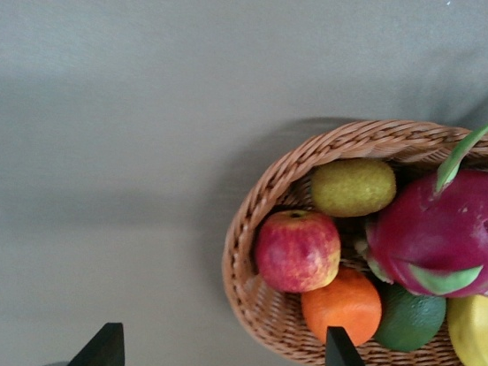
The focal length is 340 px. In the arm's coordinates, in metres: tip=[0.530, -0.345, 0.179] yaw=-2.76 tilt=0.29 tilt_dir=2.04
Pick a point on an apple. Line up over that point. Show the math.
Apple: pixel (298, 242)
Spot straight below the gripper: (229, 238)
Error right in the image ≈ 0.054 m
Error up in the image ≈ 0.000 m
Image right, in the arm's axes = (cos(yaw), sin(yaw)) = (cos(-2.76), sin(-2.76)) = (-0.928, -0.372)
Image up, in the arm's axes = (-sin(yaw), cos(yaw)) = (0.372, -0.928)
Move = error right × image right + error up × image up = 0.054 × (-0.928, -0.372) + 0.000 × (0.372, -0.928) = (-0.050, -0.020) m
Goal = tip + move = (0.530, -0.345) + (-0.050, -0.020) = (0.480, -0.365) m
Length of the move = √((-0.050)² + (-0.020)²) = 0.054 m
Already lined up (within 0.02 m)? 0.054 ≥ 0.02, so no
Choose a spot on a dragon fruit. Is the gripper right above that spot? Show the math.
Dragon fruit: pixel (449, 239)
Spot straight below the gripper: (229, 238)
Error right in the image ≈ 0.152 m
Error up in the image ≈ 0.014 m
Image right, in the arm's axes = (cos(yaw), sin(yaw)) = (cos(-2.76), sin(-2.76)) = (-0.928, -0.372)
Image up, in the arm's axes = (-sin(yaw), cos(yaw)) = (0.372, -0.928)
Move = error right × image right + error up × image up = 0.152 × (-0.928, -0.372) + 0.014 × (0.372, -0.928) = (-0.136, -0.070) m
Goal = tip + move = (0.530, -0.345) + (-0.136, -0.070) = (0.394, -0.415) m
Length of the move = √((-0.136)² + (-0.070)²) = 0.153 m
Lined up (within 0.02 m)? 0.153 ≥ 0.02, so no
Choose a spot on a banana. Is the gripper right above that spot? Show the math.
Banana: pixel (470, 314)
Spot straight below the gripper: (229, 238)
Error right in the image ≈ 0.215 m
Error up in the image ≈ -0.081 m
Image right, in the arm's axes = (cos(yaw), sin(yaw)) = (cos(-2.76), sin(-2.76)) = (-0.928, -0.372)
Image up, in the arm's axes = (-sin(yaw), cos(yaw)) = (0.372, -0.928)
Move = error right × image right + error up × image up = 0.215 × (-0.928, -0.372) + (-0.081) × (0.372, -0.928) = (-0.230, -0.005) m
Goal = tip + move = (0.530, -0.345) + (-0.230, -0.005) = (0.300, -0.350) m
Length of the move = √((-0.230)² + (-0.005)²) = 0.230 m
Lined up (within 0.02 m)? 0.230 ≥ 0.02, so no
